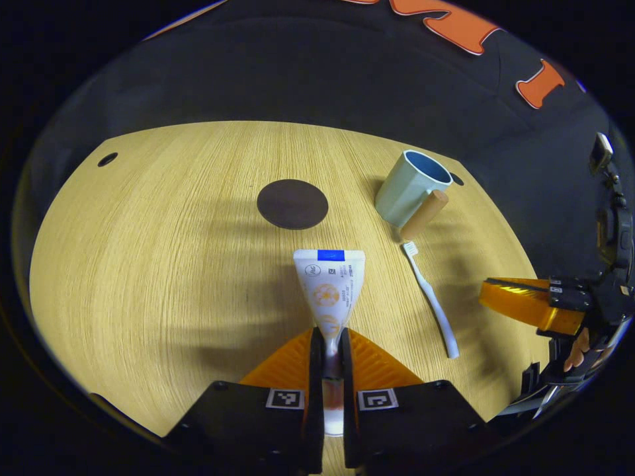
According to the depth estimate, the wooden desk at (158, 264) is 19 centimeters from the camera.
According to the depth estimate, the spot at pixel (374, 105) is 37 centimeters from the camera.
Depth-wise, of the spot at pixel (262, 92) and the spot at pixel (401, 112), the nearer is the spot at pixel (262, 92).
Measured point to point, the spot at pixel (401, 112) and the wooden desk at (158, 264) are 56 centimeters apart.
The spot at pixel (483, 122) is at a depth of 36 centimeters.
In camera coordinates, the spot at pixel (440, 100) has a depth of 32 centimeters.
